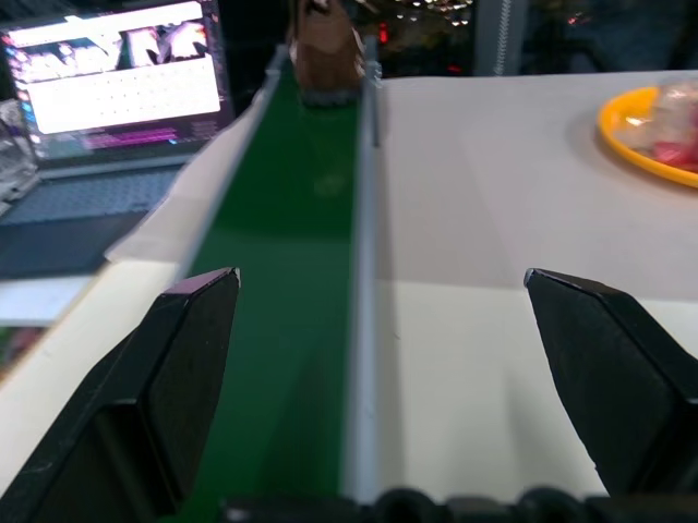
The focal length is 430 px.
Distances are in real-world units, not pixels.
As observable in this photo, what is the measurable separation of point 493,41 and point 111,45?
0.579 m

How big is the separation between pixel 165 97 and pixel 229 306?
1.871 feet

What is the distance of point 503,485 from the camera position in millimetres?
168

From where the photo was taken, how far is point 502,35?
67.9 cm

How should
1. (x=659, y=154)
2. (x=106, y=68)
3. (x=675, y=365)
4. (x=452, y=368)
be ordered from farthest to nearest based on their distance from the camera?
(x=106, y=68) → (x=659, y=154) → (x=452, y=368) → (x=675, y=365)

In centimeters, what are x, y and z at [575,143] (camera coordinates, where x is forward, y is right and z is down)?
(37.2, 19.5, -10.3)

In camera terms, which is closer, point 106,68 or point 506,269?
point 506,269

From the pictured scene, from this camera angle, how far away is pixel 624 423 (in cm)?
7.0

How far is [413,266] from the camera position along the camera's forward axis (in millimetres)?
274

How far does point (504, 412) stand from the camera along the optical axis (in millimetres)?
192

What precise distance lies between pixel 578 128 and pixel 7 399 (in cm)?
47.0

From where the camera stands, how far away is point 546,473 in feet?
0.556

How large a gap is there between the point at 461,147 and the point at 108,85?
1.601 ft

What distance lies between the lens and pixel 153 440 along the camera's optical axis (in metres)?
0.061

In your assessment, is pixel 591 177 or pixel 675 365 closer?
pixel 675 365

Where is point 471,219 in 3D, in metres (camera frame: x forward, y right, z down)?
(0.304, 0.086, -0.029)

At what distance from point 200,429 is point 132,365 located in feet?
0.066

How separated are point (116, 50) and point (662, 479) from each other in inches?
27.28

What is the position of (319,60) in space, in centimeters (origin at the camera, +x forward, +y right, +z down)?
(34.0, -2.5, -15.9)

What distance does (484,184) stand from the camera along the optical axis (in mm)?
337

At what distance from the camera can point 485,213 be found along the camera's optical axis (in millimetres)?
309

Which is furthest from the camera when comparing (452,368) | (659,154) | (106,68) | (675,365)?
(106,68)

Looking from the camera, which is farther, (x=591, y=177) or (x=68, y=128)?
(x=68, y=128)
